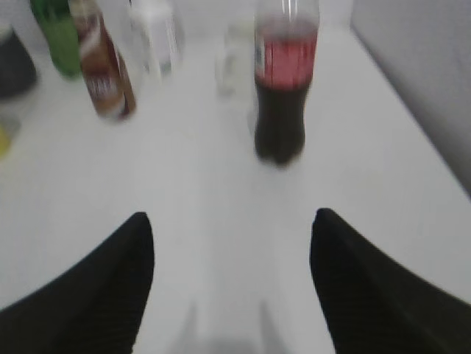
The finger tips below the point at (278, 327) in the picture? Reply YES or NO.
NO.
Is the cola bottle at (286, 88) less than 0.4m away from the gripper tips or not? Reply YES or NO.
YES.
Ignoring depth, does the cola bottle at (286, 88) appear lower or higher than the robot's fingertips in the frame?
Higher.
